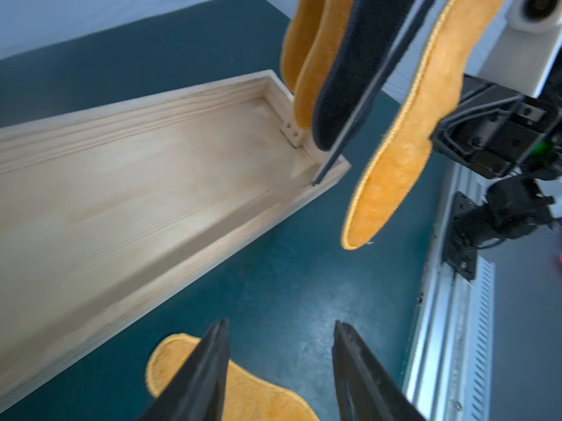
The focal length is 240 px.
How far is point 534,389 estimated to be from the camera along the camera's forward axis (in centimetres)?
38.4

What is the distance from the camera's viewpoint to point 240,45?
0.53 m

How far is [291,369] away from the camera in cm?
29.1

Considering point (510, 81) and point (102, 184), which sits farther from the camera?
point (102, 184)

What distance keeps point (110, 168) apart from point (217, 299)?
21.9 cm

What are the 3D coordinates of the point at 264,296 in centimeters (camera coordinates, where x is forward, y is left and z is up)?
(31.7, 2.2, -10.6)

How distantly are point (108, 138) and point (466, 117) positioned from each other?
0.42 metres

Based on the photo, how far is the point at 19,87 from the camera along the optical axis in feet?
1.09

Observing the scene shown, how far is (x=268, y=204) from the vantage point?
1.222 ft

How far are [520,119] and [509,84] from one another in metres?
0.03

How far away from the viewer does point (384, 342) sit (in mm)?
342

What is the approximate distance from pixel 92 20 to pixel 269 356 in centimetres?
59.1

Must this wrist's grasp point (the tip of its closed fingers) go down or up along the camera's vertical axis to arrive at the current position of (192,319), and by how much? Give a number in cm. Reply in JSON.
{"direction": "down", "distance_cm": 7.1}

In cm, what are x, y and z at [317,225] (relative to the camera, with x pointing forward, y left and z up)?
(39.1, -6.1, -2.2)

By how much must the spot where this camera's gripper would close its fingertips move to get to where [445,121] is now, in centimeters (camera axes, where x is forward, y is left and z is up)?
(9.0, -13.1, 11.5)

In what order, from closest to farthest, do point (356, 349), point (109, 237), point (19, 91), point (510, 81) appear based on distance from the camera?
point (356, 349) < point (510, 81) < point (109, 237) < point (19, 91)

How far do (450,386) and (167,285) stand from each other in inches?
16.08

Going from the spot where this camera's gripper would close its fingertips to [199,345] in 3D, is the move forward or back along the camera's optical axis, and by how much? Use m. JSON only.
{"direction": "back", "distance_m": 0.018}

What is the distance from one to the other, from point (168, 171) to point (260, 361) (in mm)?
269

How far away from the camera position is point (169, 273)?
24.6cm

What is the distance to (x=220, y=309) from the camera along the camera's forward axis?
29.5 centimetres

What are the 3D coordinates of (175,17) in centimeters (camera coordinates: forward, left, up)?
(50.1, 22.8, 39.1)

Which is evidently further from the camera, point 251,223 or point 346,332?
point 251,223

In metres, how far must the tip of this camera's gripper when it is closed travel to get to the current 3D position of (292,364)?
0.24

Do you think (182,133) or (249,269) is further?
(182,133)

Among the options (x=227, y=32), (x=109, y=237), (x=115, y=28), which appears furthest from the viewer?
(x=227, y=32)

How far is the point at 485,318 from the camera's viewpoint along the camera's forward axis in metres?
0.42
